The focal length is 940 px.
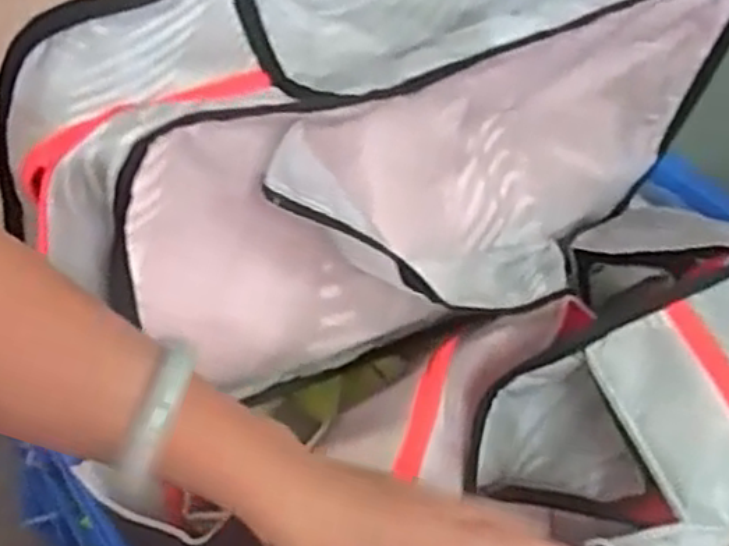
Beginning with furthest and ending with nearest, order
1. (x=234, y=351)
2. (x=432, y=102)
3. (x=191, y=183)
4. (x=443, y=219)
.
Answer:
(x=443, y=219)
(x=432, y=102)
(x=234, y=351)
(x=191, y=183)

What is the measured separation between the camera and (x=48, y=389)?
0.38 meters

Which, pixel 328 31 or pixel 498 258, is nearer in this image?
pixel 328 31

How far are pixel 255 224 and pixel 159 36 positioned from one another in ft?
0.35

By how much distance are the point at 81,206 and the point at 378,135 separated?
18.6 centimetres

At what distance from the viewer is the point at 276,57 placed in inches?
19.53

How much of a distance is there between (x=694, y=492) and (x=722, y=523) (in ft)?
0.07

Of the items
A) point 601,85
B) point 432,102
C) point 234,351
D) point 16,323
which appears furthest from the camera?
point 601,85

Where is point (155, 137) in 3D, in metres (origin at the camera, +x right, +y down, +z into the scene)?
(-0.092, -0.060, 0.403)

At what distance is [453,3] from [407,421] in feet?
0.87

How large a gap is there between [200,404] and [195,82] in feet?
0.53

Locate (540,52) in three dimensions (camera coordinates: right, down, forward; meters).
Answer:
(0.105, -0.133, 0.562)

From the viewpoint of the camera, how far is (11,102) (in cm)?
44.7

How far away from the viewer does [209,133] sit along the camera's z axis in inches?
16.61

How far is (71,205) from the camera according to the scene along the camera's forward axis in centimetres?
42.8

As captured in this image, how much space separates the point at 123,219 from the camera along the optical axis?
1.356ft

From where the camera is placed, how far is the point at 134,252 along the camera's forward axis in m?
0.42

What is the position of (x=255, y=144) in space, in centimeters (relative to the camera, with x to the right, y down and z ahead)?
(-5.3, -6.3, 44.8)

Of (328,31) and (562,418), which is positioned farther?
(562,418)

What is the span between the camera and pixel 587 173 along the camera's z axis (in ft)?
2.35

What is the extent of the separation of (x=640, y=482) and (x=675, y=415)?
0.05 meters

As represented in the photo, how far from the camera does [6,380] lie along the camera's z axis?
0.38 meters
